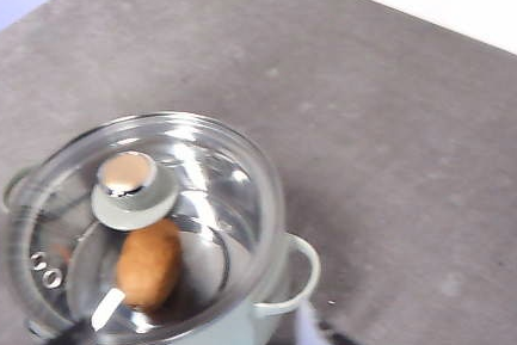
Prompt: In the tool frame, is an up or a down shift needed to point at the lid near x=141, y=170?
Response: It's down in the gripper's frame.

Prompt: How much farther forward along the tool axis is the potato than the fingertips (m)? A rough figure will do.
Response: 0.30 m along the approach axis.

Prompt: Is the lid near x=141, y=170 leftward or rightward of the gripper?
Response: Left, I think.

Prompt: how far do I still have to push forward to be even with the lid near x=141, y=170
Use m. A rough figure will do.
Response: It's 0.27 m.

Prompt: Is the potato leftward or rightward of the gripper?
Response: That's left.

